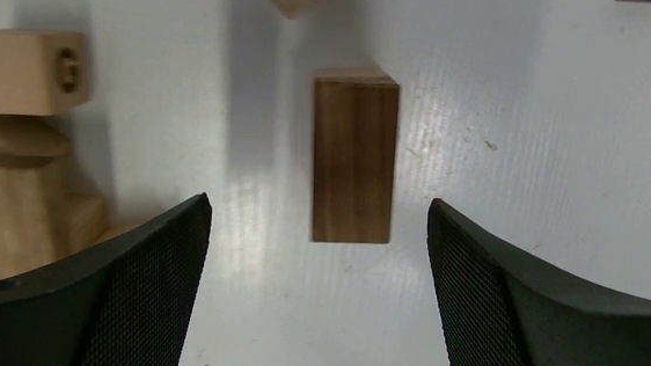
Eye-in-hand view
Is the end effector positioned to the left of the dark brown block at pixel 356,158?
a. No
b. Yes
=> b
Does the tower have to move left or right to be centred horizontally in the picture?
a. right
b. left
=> a
